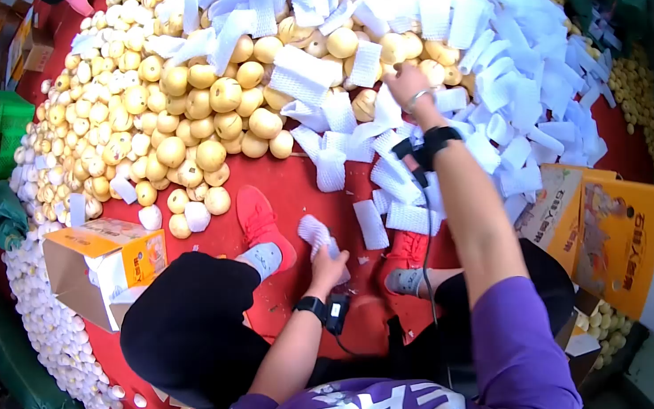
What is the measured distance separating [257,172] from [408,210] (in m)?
0.377

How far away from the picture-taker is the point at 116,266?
0.478 m

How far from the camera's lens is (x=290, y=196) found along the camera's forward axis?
66.7 cm

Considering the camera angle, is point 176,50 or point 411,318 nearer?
point 176,50

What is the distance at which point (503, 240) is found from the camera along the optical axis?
0.254m

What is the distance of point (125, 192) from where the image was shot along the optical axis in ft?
2.094

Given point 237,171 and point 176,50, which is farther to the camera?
point 237,171

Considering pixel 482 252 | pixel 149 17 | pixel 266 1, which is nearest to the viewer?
pixel 482 252

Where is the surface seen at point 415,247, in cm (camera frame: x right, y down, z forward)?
(20.4, 10.1, 60.0)

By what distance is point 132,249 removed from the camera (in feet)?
1.773

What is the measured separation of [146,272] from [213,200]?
279 millimetres

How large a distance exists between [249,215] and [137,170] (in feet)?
1.091

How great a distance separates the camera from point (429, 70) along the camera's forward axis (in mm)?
512

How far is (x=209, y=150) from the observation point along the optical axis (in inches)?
21.61

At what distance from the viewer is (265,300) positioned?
70.5 centimetres

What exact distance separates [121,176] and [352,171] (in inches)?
26.04

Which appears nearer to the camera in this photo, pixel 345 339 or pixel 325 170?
pixel 345 339

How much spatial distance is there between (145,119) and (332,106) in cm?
47.3

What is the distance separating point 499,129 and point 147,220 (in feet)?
3.077

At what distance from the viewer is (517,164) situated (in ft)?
1.799

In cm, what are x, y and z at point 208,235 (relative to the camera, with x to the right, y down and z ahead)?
(-31.7, 8.5, 67.8)

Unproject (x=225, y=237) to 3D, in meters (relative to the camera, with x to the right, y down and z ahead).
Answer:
(-0.269, 0.086, 0.683)

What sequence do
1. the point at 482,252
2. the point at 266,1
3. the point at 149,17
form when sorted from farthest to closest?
the point at 149,17
the point at 266,1
the point at 482,252
